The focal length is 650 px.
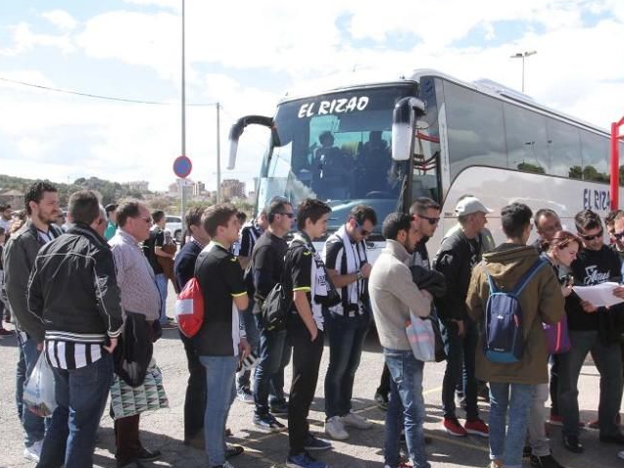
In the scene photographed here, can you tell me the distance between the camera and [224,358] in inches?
172

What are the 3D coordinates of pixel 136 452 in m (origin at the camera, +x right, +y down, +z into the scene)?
(-1.29, 1.61, 4.75)

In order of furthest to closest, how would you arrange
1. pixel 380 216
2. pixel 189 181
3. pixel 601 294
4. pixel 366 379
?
pixel 189 181 → pixel 380 216 → pixel 366 379 → pixel 601 294

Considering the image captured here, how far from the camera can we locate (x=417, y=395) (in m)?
4.22

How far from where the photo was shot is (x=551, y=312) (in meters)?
4.09

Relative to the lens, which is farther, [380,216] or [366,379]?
[380,216]

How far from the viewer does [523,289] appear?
4.09m

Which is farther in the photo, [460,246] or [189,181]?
[189,181]

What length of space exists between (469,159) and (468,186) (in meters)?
0.44

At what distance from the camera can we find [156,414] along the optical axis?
5.99 meters

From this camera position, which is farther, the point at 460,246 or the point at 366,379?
the point at 366,379

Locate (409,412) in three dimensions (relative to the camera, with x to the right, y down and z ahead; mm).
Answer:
(643, 1172, 4206)

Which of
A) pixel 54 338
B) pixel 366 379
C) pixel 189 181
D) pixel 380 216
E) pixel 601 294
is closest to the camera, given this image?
pixel 54 338

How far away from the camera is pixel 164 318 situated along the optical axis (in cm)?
1098

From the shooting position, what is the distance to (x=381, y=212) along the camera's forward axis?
9.09m

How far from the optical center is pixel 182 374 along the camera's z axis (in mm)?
7505

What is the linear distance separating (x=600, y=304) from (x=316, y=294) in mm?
2110

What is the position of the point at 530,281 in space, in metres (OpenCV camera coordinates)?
(1.39, 0.30, 4.09)

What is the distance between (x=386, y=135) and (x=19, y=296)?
19.9ft

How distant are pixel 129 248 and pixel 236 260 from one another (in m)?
0.86

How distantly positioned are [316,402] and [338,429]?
1103 mm

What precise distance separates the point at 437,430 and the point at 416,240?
6.48 feet

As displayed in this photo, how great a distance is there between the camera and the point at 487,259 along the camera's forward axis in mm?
4241
